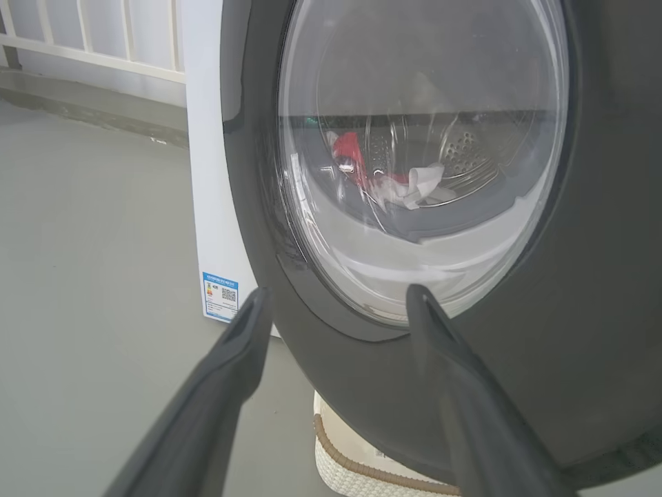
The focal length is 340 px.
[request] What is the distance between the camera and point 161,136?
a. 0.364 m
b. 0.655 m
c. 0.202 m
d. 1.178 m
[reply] d
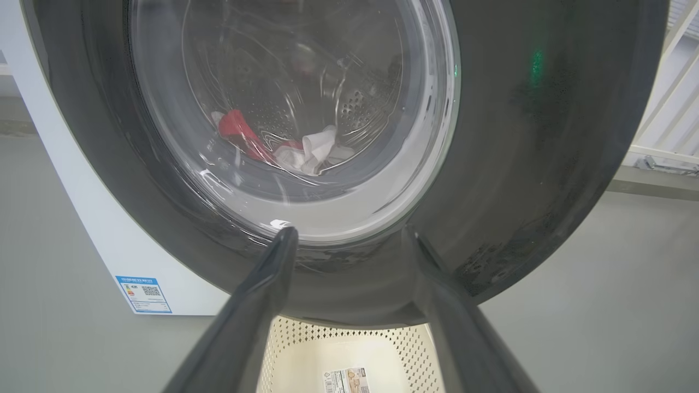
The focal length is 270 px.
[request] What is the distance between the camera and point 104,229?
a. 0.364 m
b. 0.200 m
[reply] a
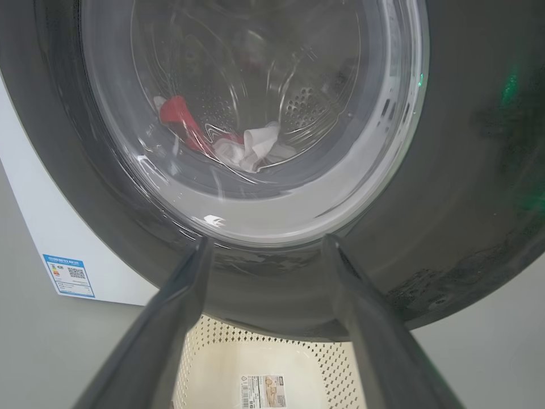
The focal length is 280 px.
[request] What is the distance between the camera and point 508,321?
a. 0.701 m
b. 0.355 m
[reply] a
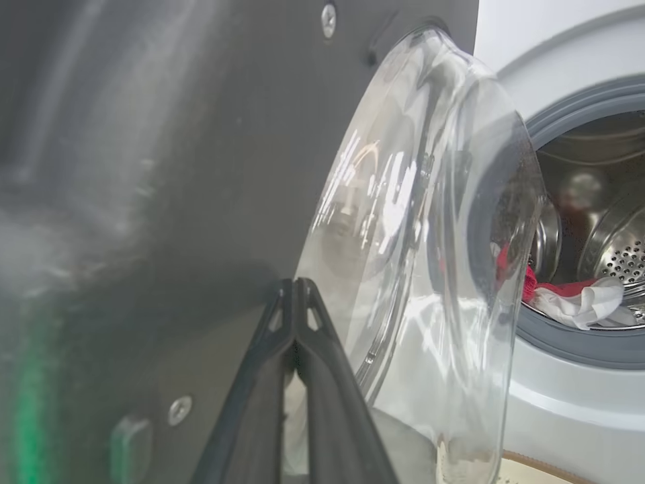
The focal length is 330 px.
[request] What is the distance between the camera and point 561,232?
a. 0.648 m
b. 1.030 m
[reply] a
